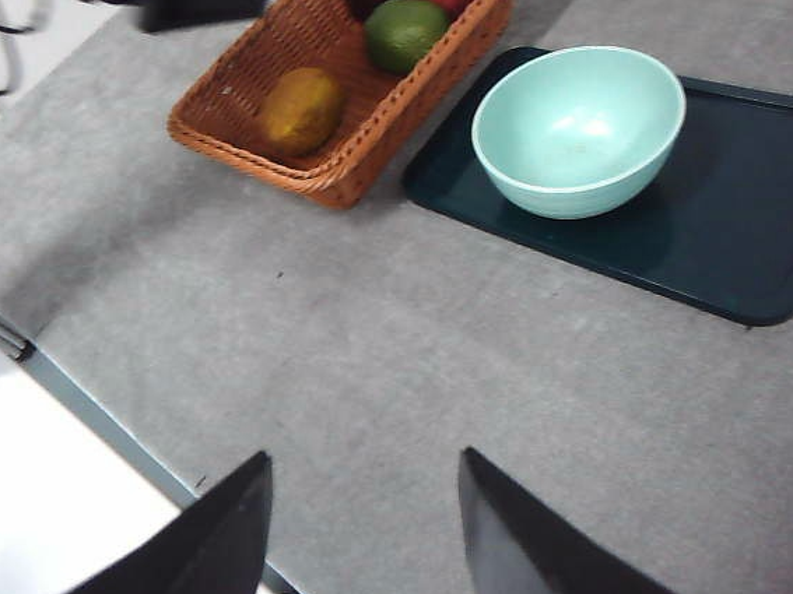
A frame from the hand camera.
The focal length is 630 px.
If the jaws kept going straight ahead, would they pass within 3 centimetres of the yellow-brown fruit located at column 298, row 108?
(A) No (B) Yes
A
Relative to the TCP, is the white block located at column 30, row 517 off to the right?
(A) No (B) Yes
A
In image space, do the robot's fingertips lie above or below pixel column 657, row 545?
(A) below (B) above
B
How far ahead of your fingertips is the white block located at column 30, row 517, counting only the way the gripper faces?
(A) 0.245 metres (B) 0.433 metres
A
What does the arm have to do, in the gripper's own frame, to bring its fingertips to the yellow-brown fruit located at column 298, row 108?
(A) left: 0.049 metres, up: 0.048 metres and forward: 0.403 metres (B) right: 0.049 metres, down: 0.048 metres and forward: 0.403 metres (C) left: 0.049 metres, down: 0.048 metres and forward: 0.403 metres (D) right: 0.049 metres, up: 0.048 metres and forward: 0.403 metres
A
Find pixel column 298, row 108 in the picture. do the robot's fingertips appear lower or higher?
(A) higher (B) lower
B
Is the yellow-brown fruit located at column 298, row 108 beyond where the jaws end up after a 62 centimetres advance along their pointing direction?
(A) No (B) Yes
A
